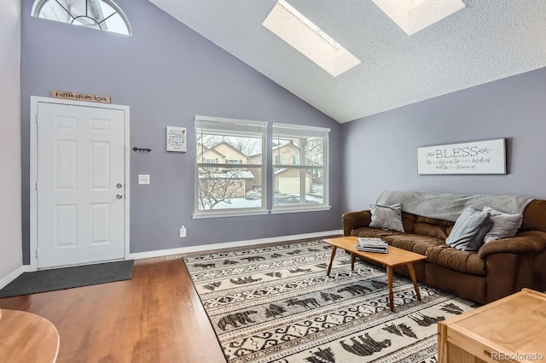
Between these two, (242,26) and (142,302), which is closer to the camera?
(142,302)

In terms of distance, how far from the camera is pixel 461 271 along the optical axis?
7.34 ft

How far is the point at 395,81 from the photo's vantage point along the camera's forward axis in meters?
3.39

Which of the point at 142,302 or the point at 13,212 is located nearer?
the point at 142,302

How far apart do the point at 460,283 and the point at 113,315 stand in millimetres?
3014

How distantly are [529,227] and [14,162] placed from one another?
5338 mm

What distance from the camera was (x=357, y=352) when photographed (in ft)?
5.28

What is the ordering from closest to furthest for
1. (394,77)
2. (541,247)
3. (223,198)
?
(541,247) < (394,77) < (223,198)

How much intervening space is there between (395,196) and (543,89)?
1862mm

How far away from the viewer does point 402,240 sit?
2828mm

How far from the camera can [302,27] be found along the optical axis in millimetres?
3430

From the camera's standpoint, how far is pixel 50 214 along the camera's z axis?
119 inches

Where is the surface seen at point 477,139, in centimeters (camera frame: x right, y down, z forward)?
(243, -50, 297)

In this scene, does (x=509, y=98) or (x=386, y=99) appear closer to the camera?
(x=509, y=98)

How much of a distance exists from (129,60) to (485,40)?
4.13 metres

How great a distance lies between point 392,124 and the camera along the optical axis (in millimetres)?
3990

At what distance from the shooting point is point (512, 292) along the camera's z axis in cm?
197

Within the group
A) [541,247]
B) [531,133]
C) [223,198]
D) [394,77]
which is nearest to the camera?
[541,247]

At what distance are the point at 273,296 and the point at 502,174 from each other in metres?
2.81

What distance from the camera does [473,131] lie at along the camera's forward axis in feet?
9.91

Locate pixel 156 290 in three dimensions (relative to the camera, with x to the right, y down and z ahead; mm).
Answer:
(-1164, 1091, 2500)

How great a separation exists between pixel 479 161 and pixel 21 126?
5345 millimetres

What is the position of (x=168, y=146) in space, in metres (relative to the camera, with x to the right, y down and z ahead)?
(-1.49, -0.50, 3.58)
